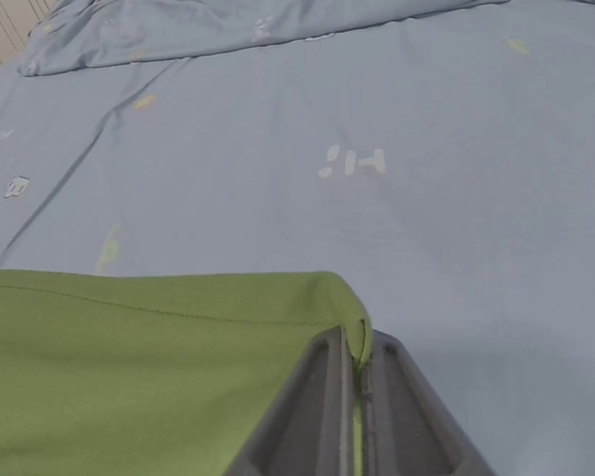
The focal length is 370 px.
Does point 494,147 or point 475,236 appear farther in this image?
point 494,147

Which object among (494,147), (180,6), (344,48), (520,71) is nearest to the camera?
(494,147)

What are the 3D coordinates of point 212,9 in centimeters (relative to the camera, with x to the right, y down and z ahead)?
(-13.9, -33.4, 48.6)

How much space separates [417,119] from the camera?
0.898 feet

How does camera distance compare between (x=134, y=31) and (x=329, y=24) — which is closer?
(x=329, y=24)

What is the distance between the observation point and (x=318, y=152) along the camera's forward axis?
0.928 ft

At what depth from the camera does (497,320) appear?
172mm

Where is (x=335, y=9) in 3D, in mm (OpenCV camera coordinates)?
(42, -279, 398)

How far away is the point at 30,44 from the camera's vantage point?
750 mm

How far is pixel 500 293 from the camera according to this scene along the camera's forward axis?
7.03 inches

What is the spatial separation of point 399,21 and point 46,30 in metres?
0.892

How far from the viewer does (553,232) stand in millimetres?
185

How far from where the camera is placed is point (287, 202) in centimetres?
26.0

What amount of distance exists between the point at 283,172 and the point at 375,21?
0.261m

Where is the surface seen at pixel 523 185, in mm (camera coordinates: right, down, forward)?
(143, -28, 209)

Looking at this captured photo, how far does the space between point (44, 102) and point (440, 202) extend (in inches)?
25.78

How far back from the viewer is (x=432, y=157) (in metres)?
0.245

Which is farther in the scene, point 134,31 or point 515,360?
point 134,31

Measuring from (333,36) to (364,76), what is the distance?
0.387 feet

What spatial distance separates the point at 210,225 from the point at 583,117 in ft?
0.964

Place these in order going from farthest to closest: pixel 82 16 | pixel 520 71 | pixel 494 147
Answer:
pixel 82 16 > pixel 520 71 > pixel 494 147

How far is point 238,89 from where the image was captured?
14.99 inches

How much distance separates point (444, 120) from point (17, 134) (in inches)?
23.91
